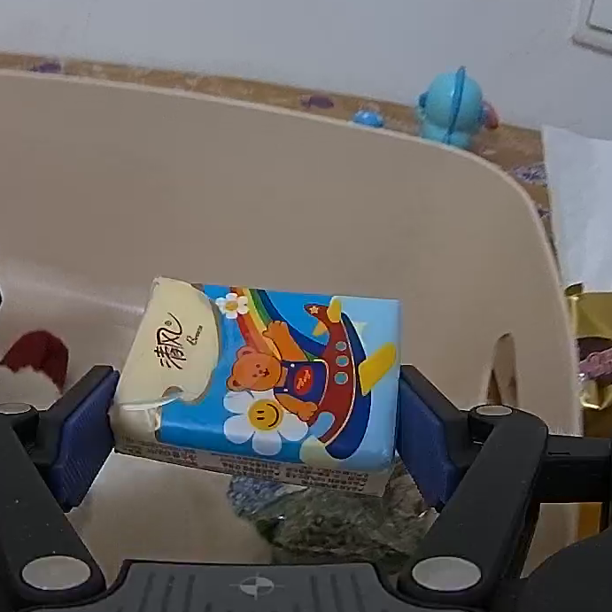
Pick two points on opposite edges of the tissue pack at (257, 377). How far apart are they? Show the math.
Actual span ≈ 3.9 cm
Opposite edges: (248, 475), (266, 289)
Apparent span = sqrt((266 - 248)^2 + (475 - 289)^2) = 187 px
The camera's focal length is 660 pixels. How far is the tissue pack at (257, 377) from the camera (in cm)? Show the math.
Depth = focal length * actual span / apparent span = 660 * 3.9 / 187 = 13.8 cm
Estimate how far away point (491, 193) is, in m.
0.229
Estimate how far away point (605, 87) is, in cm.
50.8
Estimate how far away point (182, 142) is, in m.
0.268
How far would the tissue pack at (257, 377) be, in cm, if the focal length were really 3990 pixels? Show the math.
Depth = focal length * actual span / apparent span = 3990 * 3.9 / 187 = 83.2 cm
